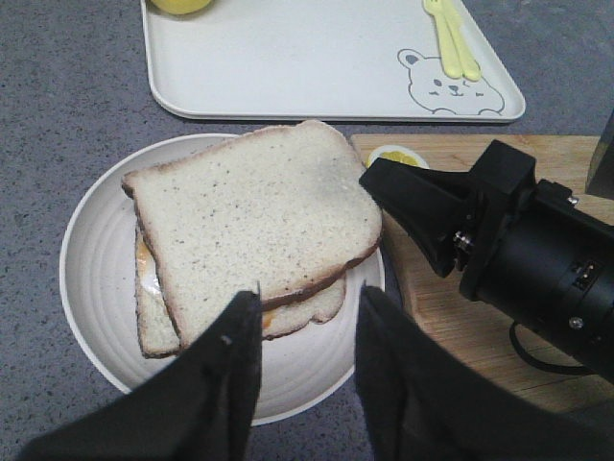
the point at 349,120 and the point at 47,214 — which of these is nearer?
the point at 47,214

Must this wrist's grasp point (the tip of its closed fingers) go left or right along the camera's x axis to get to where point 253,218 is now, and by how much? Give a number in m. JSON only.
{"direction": "left", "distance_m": 0.033}

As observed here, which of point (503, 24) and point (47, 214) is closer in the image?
point (47, 214)

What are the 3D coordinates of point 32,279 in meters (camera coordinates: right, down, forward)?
(-0.162, 0.040, 0.280)

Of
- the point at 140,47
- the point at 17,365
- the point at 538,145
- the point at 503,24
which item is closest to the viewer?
the point at 17,365

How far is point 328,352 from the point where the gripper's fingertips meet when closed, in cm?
19.0

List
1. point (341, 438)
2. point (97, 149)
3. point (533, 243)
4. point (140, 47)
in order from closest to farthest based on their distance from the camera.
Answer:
point (533, 243) → point (341, 438) → point (97, 149) → point (140, 47)

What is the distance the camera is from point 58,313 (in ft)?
0.900

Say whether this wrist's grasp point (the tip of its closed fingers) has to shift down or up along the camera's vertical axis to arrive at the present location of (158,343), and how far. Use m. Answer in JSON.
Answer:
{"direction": "down", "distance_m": 0.040}

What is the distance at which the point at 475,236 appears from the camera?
0.795 ft

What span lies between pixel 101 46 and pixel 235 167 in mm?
183

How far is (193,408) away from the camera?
0.206 feet

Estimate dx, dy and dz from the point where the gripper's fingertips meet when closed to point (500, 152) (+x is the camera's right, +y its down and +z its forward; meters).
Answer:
(0.091, -0.061, 0.106)

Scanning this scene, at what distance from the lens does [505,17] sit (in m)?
0.629

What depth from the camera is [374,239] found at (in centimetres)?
30.2

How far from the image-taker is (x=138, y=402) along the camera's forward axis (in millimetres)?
65

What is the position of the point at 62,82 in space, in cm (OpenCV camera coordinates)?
(-18.7, -9.8, 36.4)

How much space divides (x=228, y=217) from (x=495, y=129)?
31.8cm

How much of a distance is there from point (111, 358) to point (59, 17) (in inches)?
11.81

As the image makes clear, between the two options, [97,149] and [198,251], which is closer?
[198,251]

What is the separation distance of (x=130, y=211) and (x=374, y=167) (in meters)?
0.161

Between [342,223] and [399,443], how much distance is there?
0.227 m

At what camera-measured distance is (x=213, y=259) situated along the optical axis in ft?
0.899

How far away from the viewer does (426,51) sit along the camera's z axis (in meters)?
0.522

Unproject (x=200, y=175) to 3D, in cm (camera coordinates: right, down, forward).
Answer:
(-6.9, -2.3, 30.4)

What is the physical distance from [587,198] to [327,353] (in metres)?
0.301

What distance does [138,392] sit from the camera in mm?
68
